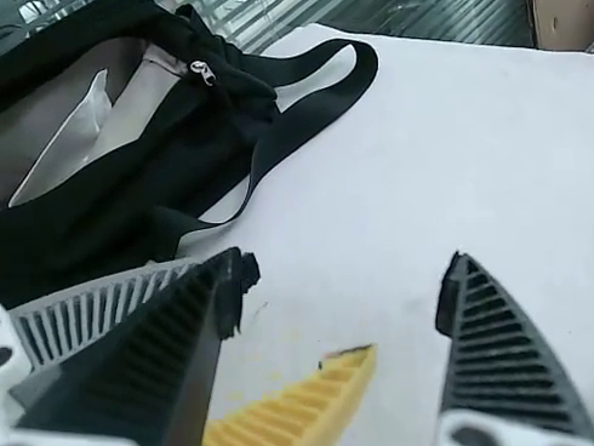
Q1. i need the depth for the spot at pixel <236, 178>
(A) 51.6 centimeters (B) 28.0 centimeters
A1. A

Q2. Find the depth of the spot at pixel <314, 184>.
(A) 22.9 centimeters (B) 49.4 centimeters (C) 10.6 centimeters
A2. B

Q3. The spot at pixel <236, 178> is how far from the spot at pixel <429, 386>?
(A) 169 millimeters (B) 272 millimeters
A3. B

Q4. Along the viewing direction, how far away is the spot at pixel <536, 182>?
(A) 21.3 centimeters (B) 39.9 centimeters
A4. B

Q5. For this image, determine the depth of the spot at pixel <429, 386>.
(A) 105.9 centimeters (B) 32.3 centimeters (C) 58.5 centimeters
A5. B

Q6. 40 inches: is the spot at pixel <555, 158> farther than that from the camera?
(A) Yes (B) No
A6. B

